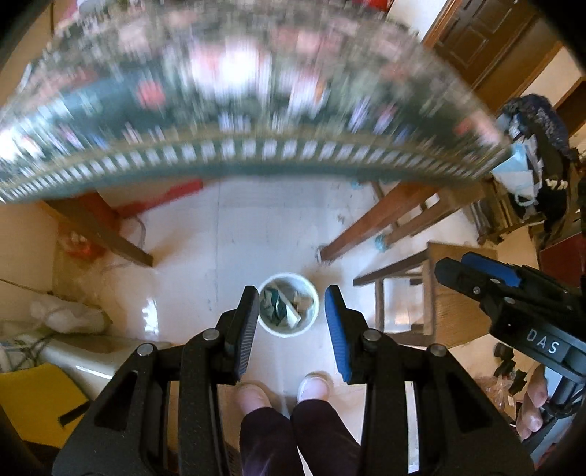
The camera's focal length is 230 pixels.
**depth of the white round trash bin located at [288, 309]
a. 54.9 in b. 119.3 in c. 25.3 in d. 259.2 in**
c.

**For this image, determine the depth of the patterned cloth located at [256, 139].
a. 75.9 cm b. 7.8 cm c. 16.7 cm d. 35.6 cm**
c.

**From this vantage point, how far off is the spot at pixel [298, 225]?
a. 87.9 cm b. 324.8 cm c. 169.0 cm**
a.

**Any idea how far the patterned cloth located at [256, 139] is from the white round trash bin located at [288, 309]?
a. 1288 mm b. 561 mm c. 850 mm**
b.

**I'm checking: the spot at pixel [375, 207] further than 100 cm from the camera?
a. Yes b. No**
b.

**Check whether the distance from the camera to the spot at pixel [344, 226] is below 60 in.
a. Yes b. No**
a.

